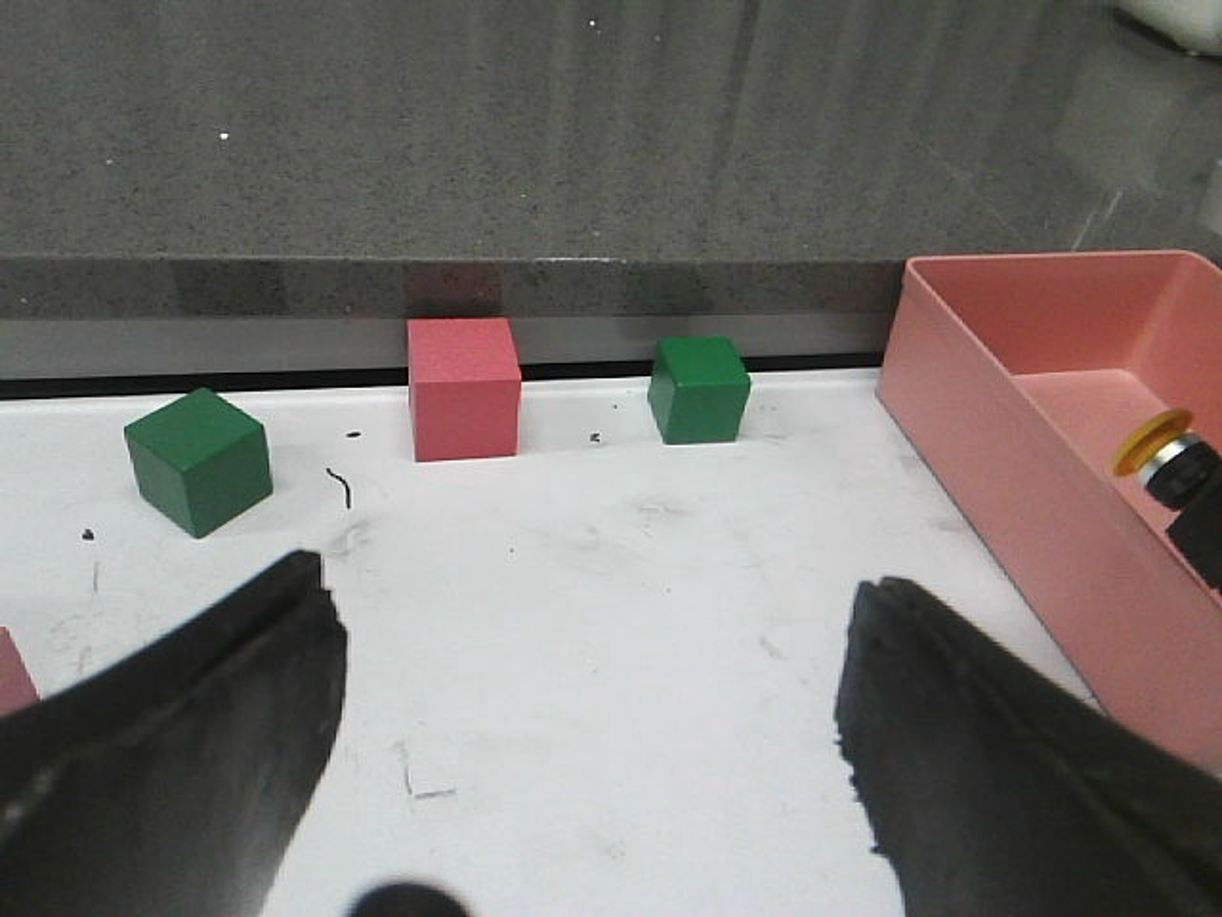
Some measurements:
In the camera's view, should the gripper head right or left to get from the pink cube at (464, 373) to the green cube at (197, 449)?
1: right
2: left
2
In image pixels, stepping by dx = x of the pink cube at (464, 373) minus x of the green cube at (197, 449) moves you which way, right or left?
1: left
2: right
2
